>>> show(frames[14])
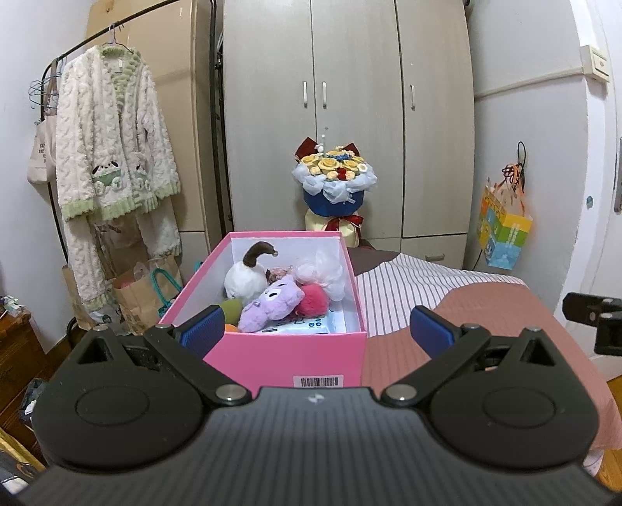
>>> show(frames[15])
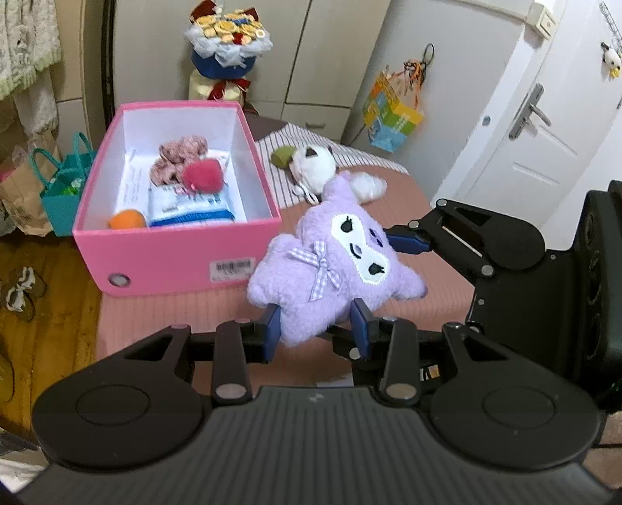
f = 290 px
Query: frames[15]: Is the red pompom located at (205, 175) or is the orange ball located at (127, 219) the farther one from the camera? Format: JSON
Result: {"answer": "red pompom"}
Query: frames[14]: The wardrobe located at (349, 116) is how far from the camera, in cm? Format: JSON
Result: {"answer_cm": 104.0}
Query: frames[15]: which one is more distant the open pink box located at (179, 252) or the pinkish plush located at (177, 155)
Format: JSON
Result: {"answer": "pinkish plush"}
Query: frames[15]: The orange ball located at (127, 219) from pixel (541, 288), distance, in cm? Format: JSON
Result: {"answer_cm": 40.9}
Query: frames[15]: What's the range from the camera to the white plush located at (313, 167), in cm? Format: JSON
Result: {"answer_cm": 46.1}
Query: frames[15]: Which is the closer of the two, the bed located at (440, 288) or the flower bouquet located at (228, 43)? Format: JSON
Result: {"answer": "bed"}
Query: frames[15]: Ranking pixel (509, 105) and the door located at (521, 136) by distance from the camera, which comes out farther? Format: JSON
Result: {"answer": "door located at (521, 136)"}
